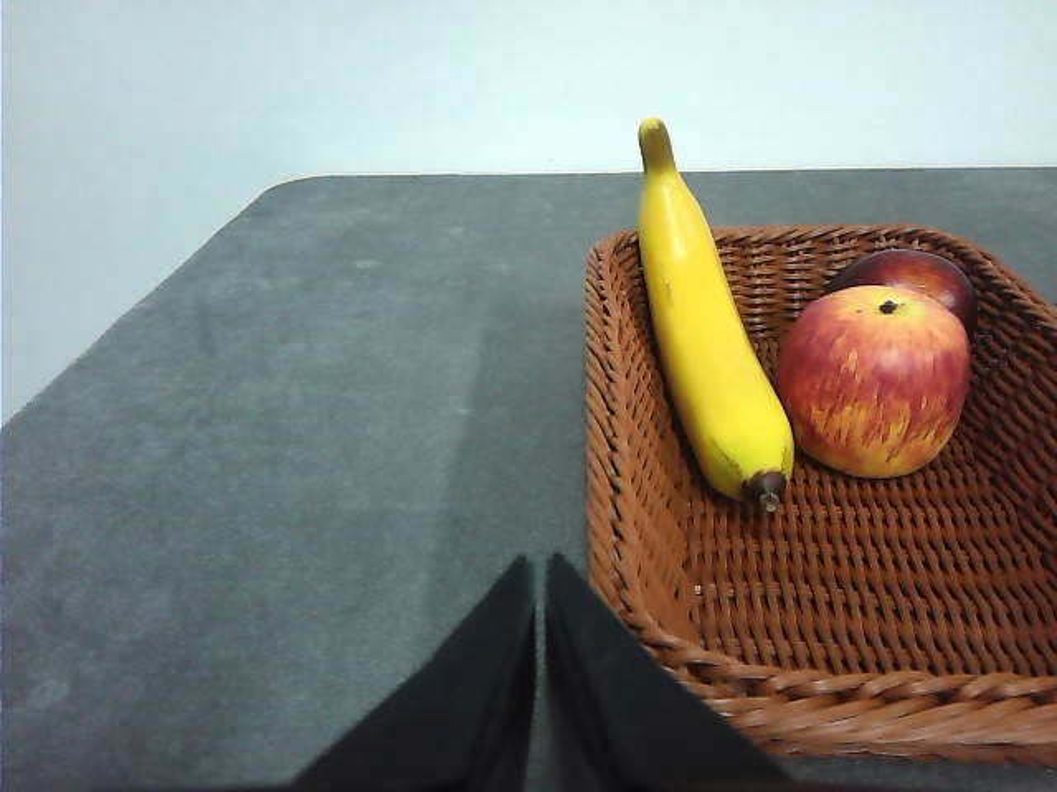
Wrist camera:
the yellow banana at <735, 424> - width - 0.036 metres.
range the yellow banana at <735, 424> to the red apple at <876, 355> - 0.058 metres.
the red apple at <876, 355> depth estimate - 0.275 metres.
